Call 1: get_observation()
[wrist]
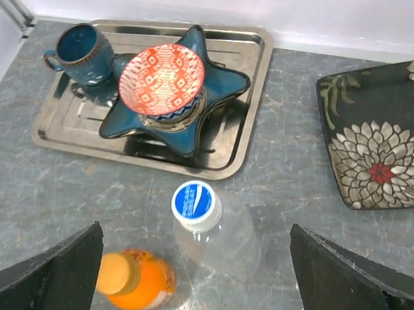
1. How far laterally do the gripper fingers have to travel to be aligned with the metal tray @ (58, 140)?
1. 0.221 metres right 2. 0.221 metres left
2
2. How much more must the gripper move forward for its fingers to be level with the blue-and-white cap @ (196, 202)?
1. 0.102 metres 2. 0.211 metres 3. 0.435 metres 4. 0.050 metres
4
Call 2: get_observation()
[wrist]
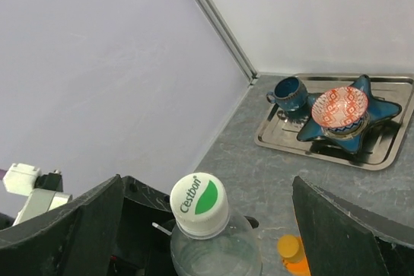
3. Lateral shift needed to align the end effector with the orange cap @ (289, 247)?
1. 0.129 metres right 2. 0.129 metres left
1
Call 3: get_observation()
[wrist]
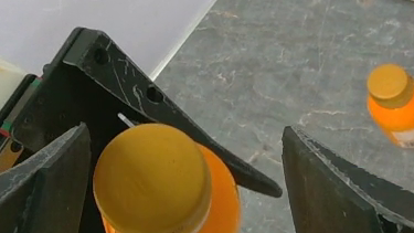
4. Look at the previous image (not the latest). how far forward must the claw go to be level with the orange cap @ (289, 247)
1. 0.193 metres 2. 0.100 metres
2
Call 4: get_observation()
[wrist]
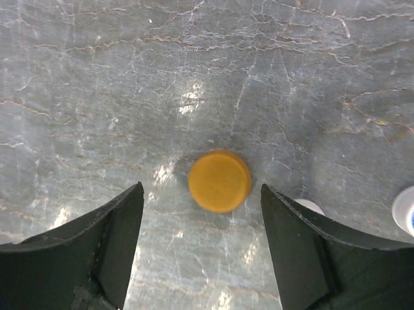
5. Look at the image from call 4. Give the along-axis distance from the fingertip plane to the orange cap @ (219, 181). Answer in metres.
0.011 metres
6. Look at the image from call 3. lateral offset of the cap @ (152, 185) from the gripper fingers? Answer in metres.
0.011 metres left
